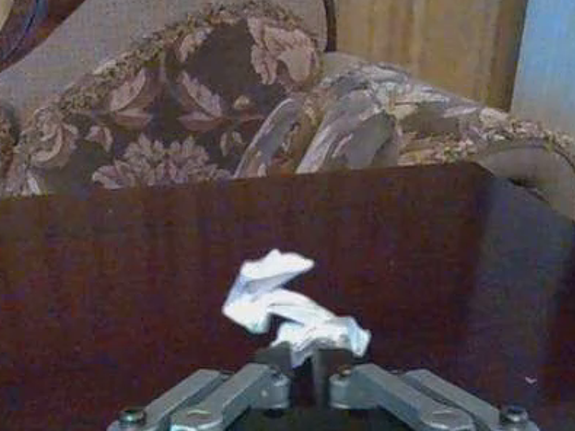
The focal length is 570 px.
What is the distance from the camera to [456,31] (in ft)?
7.514

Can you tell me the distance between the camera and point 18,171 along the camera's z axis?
4.148 feet

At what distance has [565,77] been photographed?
175.2 cm

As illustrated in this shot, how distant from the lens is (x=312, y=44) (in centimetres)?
136.8

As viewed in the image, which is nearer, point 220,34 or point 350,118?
point 350,118

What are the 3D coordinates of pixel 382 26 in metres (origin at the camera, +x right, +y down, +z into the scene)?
(0.368, -0.735, 2.239)

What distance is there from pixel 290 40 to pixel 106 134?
47.0cm

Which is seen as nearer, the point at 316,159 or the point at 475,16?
the point at 316,159

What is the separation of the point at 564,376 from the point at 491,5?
2.339m

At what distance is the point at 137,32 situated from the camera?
140.0 cm

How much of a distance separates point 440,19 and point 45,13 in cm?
148.4

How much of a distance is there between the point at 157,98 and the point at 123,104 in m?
0.078

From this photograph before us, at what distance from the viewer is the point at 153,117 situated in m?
1.278

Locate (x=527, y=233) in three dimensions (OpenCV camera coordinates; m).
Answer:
(0.152, 0.012, 0.363)

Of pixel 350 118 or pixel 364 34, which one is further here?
pixel 364 34

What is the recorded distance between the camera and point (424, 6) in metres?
2.194

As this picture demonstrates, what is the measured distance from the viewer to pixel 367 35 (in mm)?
2236
